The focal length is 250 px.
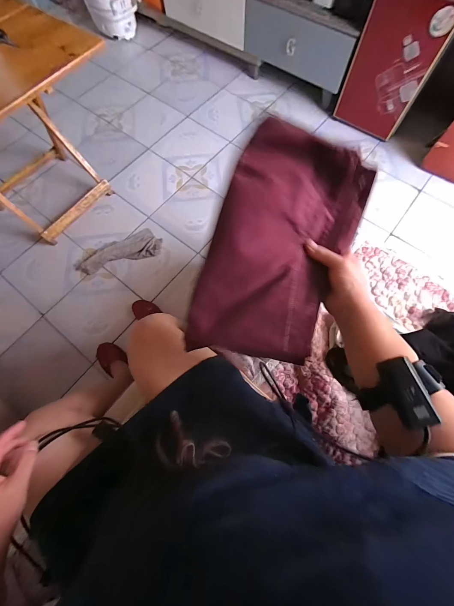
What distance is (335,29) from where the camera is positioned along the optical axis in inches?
40.04

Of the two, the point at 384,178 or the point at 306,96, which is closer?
the point at 384,178

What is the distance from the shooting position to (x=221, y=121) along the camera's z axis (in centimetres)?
129.9

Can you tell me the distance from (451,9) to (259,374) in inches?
49.64

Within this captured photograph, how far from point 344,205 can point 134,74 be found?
1.646 metres

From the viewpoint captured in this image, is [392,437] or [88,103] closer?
[392,437]

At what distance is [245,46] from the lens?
4.118 ft

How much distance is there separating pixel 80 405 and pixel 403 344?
0.588 metres

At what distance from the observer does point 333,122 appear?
1.238 metres

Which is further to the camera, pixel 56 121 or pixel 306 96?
pixel 306 96

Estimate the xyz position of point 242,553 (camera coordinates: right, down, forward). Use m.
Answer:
(0.010, 0.161, 0.160)

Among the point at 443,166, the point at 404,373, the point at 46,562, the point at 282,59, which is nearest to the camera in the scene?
the point at 404,373

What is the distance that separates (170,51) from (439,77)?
1.390 meters

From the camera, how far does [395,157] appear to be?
45.48 inches

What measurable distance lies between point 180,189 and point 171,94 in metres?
0.626

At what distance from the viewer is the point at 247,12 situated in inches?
45.17

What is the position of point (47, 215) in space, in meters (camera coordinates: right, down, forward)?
(-0.857, -0.417, 1.192)

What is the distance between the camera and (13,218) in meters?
1.101

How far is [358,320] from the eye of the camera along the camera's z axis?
0.323 meters

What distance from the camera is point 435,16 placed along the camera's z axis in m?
0.805

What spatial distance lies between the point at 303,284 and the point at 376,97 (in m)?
1.231

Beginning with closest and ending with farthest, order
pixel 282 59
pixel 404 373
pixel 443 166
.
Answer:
pixel 404 373 < pixel 443 166 < pixel 282 59

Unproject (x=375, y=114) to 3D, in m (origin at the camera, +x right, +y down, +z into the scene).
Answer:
(0.665, -0.843, 1.114)
